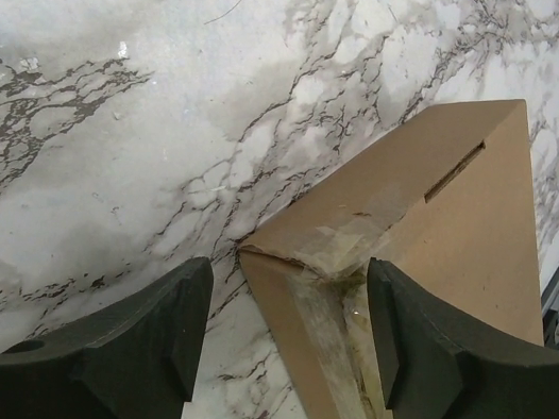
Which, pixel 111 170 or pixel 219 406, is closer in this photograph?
pixel 111 170

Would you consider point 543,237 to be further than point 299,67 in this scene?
Yes

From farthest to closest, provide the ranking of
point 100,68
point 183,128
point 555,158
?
point 555,158, point 183,128, point 100,68

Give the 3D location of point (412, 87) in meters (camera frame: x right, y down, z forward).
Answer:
(0.087, -0.079, 0.266)

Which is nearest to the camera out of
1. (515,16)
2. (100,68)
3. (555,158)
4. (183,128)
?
(100,68)

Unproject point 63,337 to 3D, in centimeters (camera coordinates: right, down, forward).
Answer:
(-4.1, 2.4, 8.1)

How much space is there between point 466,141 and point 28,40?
0.19 metres

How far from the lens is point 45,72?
0.451 ft

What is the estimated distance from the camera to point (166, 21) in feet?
0.53

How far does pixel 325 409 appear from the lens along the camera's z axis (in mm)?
204

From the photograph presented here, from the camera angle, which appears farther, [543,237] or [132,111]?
[543,237]

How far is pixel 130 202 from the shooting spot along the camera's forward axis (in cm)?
15.9

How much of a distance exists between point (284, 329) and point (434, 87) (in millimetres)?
196

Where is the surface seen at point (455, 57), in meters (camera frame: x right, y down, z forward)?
(0.128, -0.110, 0.296)

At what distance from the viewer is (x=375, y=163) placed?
0.22 metres

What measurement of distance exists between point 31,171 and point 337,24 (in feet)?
0.52

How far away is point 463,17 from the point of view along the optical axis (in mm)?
298

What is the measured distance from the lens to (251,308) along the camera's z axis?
0.657 feet

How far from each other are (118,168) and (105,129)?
0.01 meters

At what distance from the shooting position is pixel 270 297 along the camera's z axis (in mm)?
183

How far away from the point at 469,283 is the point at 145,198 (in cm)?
16.0

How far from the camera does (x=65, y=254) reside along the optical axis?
0.481 feet

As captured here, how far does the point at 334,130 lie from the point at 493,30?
20.9 centimetres
